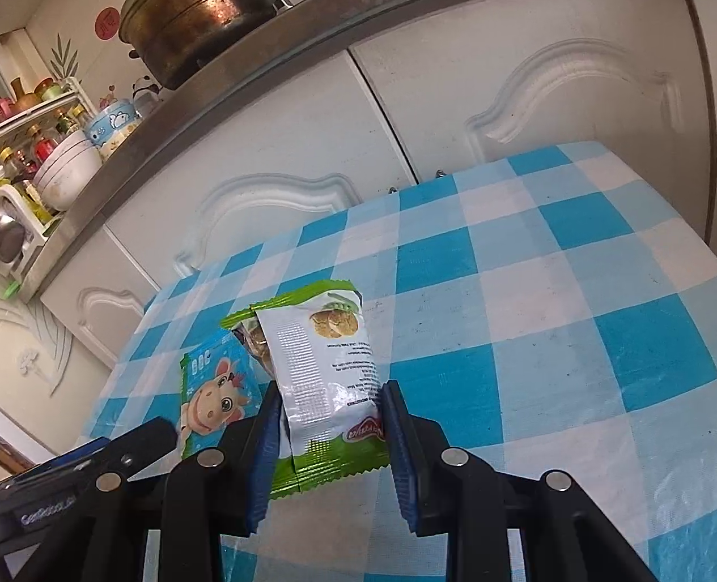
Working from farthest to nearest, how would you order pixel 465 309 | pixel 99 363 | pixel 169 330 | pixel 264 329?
pixel 99 363 > pixel 169 330 > pixel 465 309 > pixel 264 329

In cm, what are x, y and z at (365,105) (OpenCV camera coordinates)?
(0.9, -17.8, 29.9)

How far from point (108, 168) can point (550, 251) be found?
0.458 metres

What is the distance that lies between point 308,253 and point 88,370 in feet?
2.609

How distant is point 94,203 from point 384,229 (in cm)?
38.6

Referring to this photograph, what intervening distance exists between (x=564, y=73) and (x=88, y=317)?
871 mm

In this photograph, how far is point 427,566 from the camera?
0.102 metres

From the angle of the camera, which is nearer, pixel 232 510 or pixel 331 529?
pixel 232 510

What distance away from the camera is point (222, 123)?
0.317 meters

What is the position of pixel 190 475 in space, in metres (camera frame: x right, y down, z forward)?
(-0.037, 0.041, 0.063)

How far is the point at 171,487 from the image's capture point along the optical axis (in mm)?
58

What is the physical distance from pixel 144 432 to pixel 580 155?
1.253ft

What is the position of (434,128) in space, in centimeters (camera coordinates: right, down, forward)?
(7.5, -15.8, 30.8)

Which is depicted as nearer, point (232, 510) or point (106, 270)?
point (232, 510)

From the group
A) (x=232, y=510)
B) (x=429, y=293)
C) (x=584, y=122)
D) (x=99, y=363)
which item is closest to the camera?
(x=232, y=510)

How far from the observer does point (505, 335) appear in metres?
0.169

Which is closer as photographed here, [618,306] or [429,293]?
[618,306]

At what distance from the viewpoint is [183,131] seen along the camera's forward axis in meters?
0.305

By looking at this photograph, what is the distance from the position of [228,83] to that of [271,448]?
310 mm

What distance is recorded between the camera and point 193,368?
0.249 m

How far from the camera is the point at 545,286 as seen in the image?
17.8cm

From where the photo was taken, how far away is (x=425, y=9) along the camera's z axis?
0.227 m

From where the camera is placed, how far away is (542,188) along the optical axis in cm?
24.6
